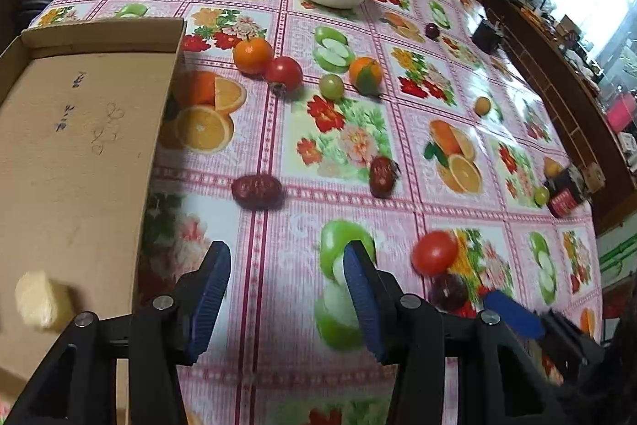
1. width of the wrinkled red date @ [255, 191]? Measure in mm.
22
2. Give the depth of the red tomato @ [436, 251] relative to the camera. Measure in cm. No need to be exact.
16
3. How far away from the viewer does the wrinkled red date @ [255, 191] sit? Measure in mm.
171
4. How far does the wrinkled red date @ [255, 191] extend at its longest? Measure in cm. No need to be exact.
3
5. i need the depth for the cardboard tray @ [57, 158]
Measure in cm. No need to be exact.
16
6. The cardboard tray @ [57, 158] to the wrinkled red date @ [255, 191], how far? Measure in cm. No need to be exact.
15
